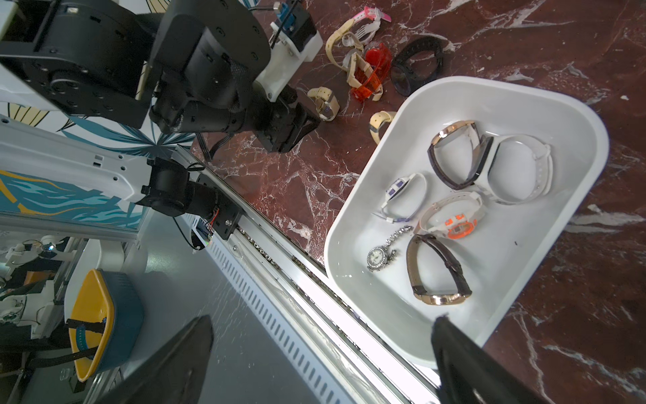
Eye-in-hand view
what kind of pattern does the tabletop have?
it's a dark reddish-brown marbled pattern with pale veins running through it.
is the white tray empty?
no, there are watches in it
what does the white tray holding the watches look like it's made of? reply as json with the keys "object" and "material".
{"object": "white tray", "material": "plastic"}
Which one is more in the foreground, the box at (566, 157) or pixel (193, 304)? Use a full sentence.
Of the box at (566, 157) and pixel (193, 304), the lower depth value goes to the box at (566, 157).
